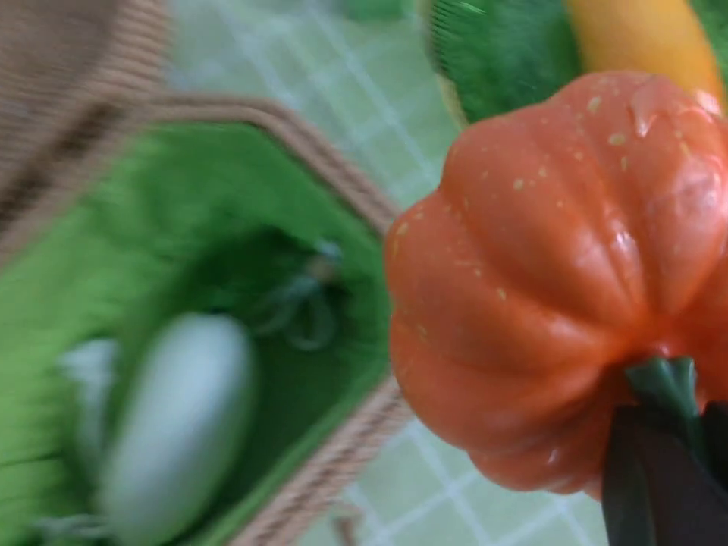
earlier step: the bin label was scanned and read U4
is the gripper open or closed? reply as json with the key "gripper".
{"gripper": "closed"}
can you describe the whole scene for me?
an orange toy-like pumpkin with a green stem is up close on the right, with dark gripper parts at its stem. on the left is a blurry basket with a woven rim and bright green lining, holding a pale, rounded oblong item. under it all is a light green cloth-like surface with white lines, and something yellow sits on green at the top right.
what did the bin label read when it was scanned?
it read U4
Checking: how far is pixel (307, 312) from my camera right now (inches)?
14.3 in
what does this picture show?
a gripper holding a shiny orange pumpkin above a light green checked surface, next to a green-lined basket.
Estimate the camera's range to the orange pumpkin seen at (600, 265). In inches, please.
3.6 in
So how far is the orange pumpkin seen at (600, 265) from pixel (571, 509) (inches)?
13.1 in
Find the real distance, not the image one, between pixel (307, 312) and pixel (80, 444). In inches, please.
5.2 in
